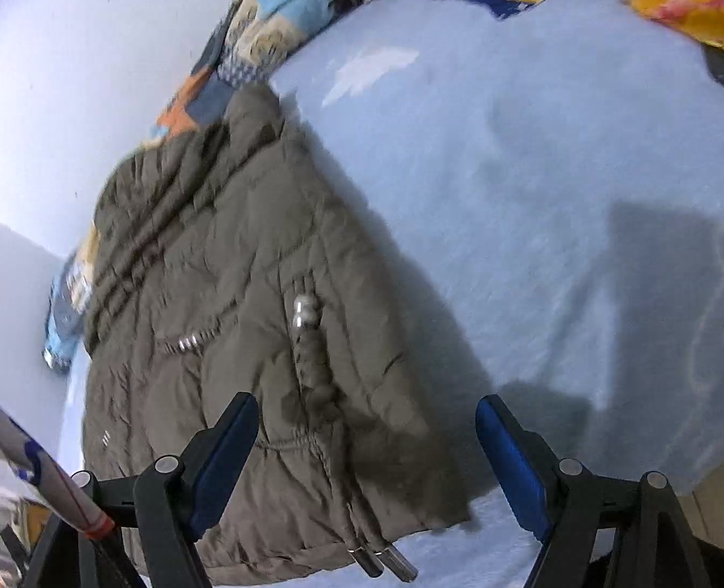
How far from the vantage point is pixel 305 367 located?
0.135m

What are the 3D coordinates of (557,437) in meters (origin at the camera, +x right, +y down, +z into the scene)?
(0.073, 0.052, 0.099)

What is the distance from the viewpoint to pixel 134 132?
93.1cm

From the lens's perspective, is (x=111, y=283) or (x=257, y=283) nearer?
(x=257, y=283)

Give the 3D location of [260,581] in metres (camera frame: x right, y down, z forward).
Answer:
(-0.063, 0.176, 0.139)

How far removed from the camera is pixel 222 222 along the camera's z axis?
0.866 ft

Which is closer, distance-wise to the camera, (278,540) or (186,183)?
(278,540)

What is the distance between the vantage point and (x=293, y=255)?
0.180 meters

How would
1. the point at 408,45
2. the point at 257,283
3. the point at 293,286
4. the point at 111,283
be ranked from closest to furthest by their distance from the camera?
the point at 293,286
the point at 257,283
the point at 408,45
the point at 111,283

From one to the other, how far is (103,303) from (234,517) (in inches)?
16.01

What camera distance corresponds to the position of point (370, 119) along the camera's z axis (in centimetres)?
25.8

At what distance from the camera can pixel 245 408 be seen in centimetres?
9.9

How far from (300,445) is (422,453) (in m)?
0.051

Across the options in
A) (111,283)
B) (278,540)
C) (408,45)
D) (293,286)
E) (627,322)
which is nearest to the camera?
(627,322)

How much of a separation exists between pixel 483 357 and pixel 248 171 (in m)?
0.254

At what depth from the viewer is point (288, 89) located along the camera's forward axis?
1.501 feet

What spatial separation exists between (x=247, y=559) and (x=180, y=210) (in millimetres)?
349

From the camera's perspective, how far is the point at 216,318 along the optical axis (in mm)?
210

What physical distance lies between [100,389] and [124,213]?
25.7 cm

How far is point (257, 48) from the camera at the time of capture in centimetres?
54.7

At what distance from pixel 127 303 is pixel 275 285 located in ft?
1.105

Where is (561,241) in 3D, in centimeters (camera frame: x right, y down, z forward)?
(8.8, -2.4, 12.7)

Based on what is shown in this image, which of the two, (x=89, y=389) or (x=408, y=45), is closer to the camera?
(x=408, y=45)
